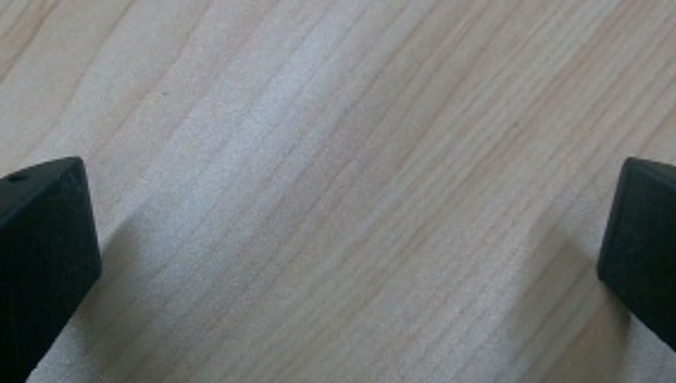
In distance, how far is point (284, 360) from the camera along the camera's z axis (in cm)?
8.9

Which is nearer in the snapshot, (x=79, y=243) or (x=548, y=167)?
(x=79, y=243)

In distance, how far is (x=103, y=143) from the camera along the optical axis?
4.05 inches

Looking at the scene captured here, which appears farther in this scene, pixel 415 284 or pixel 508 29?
pixel 508 29

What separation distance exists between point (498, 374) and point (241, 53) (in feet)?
0.269

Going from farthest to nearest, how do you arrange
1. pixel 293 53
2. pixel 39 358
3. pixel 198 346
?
pixel 293 53, pixel 198 346, pixel 39 358

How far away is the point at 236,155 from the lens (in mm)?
103

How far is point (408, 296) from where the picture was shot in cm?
9.4

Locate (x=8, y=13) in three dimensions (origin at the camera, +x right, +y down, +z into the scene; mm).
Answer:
(-76, -41, 115)

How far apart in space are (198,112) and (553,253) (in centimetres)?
7.5

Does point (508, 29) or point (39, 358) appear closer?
point (39, 358)

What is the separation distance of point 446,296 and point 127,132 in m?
0.071

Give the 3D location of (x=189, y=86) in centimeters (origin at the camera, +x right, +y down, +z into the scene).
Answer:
(-3.2, -2.2, 10.9)

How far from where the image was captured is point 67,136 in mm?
103

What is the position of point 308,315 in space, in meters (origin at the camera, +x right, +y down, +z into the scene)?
(-0.005, 0.022, 0.092)

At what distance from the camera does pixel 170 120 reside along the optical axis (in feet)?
0.346

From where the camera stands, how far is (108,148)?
0.336 feet

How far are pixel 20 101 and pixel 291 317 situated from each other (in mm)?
74

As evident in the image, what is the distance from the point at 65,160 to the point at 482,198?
7.5 cm

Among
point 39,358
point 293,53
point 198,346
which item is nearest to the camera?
point 39,358

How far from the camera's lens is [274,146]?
0.104 meters

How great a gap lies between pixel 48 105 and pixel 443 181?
0.274 ft

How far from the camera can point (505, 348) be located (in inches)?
3.61
